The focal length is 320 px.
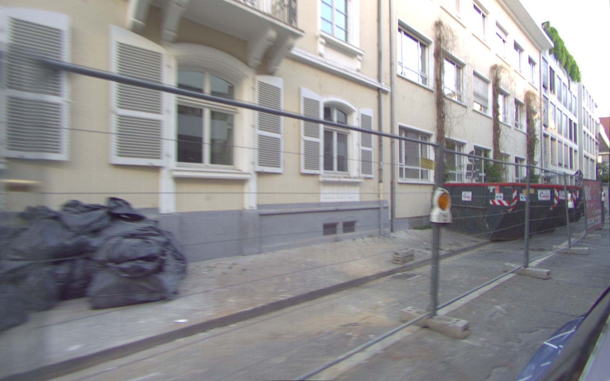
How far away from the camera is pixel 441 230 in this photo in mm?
12151

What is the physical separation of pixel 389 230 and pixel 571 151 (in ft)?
118

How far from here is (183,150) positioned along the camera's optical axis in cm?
1063

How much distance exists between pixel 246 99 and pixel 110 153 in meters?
4.73

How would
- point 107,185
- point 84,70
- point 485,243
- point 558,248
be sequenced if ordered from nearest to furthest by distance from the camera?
1. point 84,70
2. point 107,185
3. point 558,248
4. point 485,243

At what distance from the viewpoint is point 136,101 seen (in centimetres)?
559

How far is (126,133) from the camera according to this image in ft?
18.0

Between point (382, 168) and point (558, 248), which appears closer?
point (558, 248)

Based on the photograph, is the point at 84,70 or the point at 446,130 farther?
the point at 446,130

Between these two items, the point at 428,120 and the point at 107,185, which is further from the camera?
the point at 428,120

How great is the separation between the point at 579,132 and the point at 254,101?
50.5m

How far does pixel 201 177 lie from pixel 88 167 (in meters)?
1.91

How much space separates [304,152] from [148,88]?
22.5 feet

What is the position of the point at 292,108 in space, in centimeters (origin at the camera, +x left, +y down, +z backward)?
(5, -47, -194)

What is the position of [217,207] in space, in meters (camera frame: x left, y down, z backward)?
(1.76, 0.42, -6.68)

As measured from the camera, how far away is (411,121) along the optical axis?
12312 mm

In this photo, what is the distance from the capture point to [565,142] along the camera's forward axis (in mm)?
32196

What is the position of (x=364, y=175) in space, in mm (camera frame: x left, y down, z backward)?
(-2031, -350, -10005)

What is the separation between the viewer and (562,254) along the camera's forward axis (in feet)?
25.3

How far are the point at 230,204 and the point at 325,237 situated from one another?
120 inches

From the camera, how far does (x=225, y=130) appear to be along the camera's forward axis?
781 centimetres

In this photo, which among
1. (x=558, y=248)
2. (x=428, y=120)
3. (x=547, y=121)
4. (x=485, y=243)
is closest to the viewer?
(x=558, y=248)

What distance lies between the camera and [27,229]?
4.56 m
